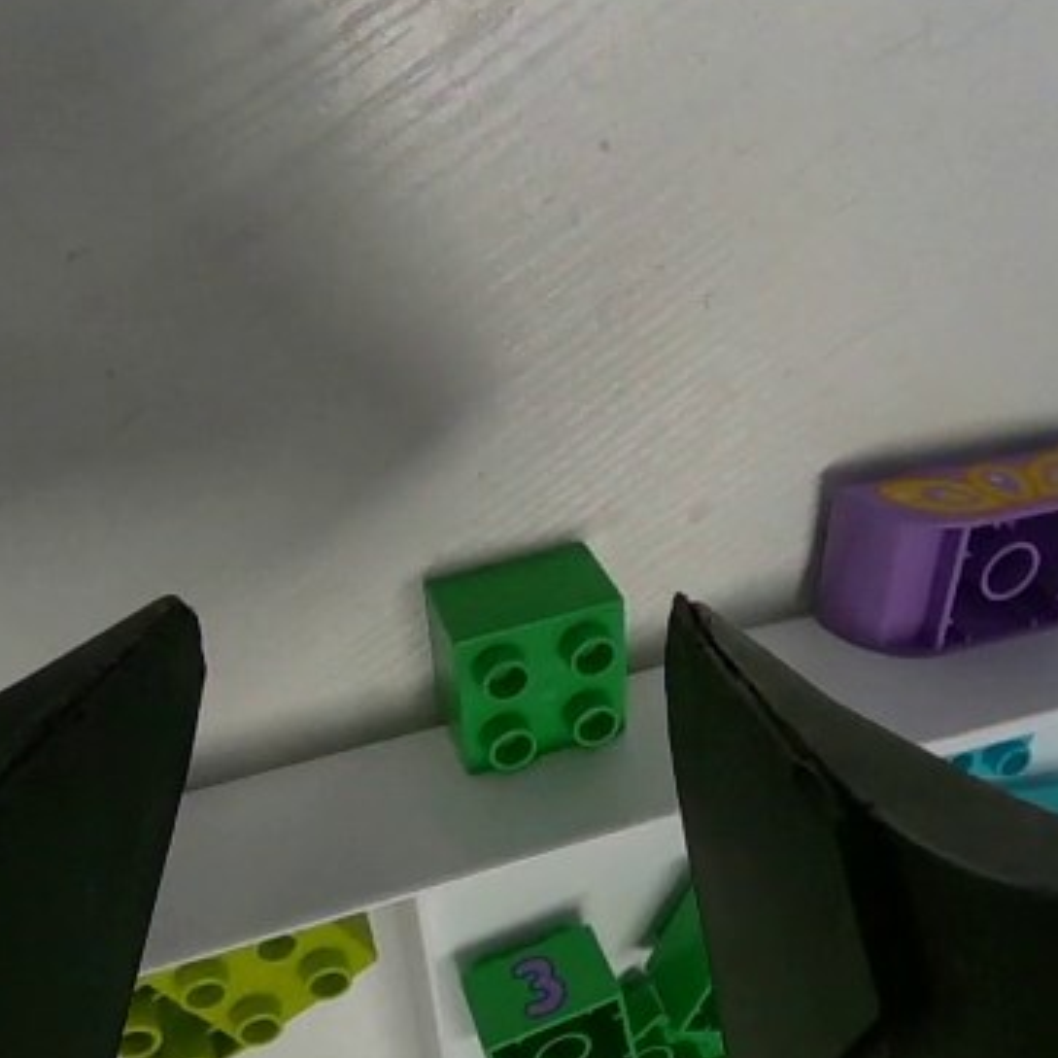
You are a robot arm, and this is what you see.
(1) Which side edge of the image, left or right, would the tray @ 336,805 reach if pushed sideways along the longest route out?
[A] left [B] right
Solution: [B]
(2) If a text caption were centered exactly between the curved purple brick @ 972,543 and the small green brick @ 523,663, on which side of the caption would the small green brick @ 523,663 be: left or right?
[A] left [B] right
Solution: [A]
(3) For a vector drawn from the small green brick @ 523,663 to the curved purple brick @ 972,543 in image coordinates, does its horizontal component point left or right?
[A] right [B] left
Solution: [A]
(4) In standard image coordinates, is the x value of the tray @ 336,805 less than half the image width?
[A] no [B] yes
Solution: [B]
